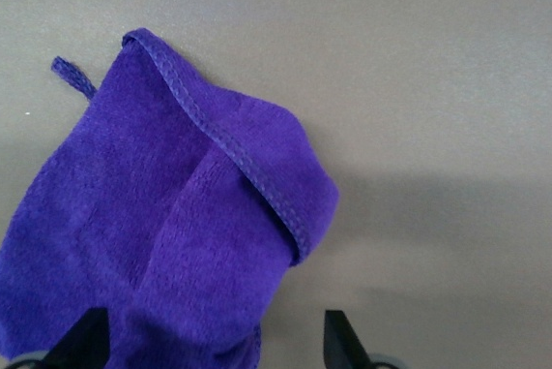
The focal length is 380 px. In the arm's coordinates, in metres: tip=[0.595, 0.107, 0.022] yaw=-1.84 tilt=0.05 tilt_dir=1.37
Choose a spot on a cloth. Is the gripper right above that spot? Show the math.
Cloth: at (168, 216)
Spot straight below the gripper: (220, 318)
Offset right in the picture ≈ -0.018 m
Offset up in the picture ≈ 0.048 m
Picture right, in the arm's axes = (cos(yaw), sin(yaw)) = (cos(-1.84), sin(-1.84)) = (-0.266, -0.964)
Picture up, in the arm's axes = (-sin(yaw), cos(yaw)) = (0.964, -0.266)
Move = offset right × picture right + offset up × picture up = -0.018 × (-0.266, -0.964) + 0.048 × (0.964, -0.266) = (0.051, 0.005) m
Target = tip + move = (0.595, 0.107) + (0.051, 0.005) = (0.646, 0.112) m
Distance to move = √(0.051² + 0.005²) = 0.051 m
Lined up (within 0.02 m)? 0.051 ≥ 0.02, so no
